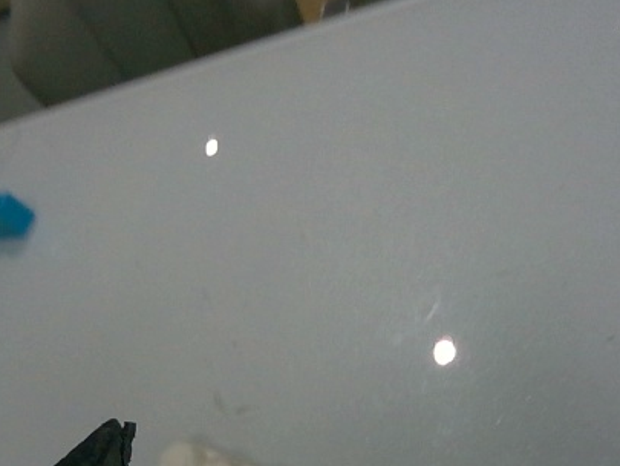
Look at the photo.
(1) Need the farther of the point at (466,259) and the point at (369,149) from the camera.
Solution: The point at (369,149).
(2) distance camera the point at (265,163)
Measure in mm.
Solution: Roughly 536 millimetres.
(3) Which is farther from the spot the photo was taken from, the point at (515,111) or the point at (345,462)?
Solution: The point at (515,111).
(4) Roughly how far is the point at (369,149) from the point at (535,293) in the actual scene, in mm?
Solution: Roughly 188 millimetres.
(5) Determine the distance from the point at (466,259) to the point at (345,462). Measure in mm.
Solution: Roughly 148 millimetres.
